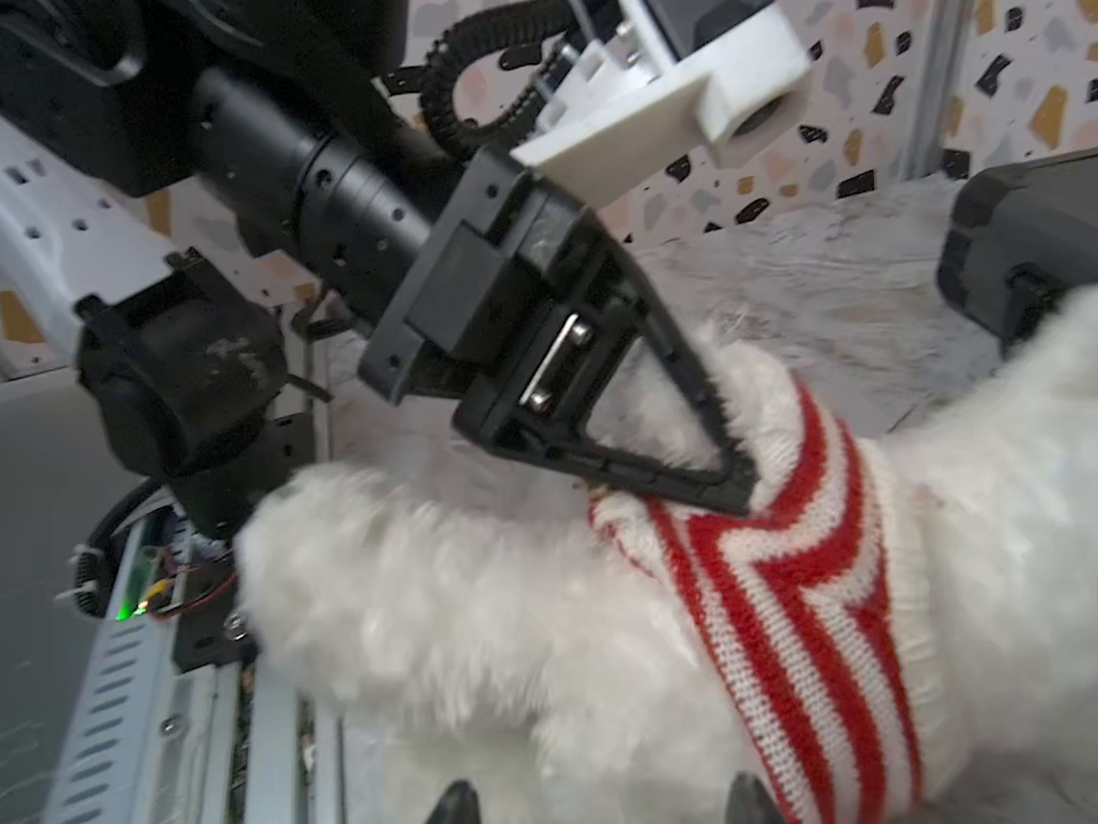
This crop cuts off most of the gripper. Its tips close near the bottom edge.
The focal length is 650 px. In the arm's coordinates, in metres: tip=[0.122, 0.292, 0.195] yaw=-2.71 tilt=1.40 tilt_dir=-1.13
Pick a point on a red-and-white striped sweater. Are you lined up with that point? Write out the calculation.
Red-and-white striped sweater: pixel (795, 631)
Going straight down, the gripper lands: below the picture
Gap right in the picture ≈ 0.046 m
Gap up in the picture ≈ 0.054 m
Picture right, in the arm's axes = (cos(yaw), sin(yaw)) = (cos(-2.71), sin(-2.71)) = (-0.908, -0.418)
Picture up, in the arm's axes = (-sin(yaw), cos(yaw)) = (0.418, -0.908)
Move = gap right × picture right + gap up × picture up = 0.046 × (-0.908, -0.418) + 0.054 × (0.418, -0.908) = (-0.019, -0.068) m
New position = tip + move = (0.122, 0.292) + (-0.019, -0.068) = (0.103, 0.224) m
Length of the move = √((-0.019)² + (-0.068)²) = 0.071 m
Lined up (within 0.02 m)? 0.071 ≥ 0.02, so no
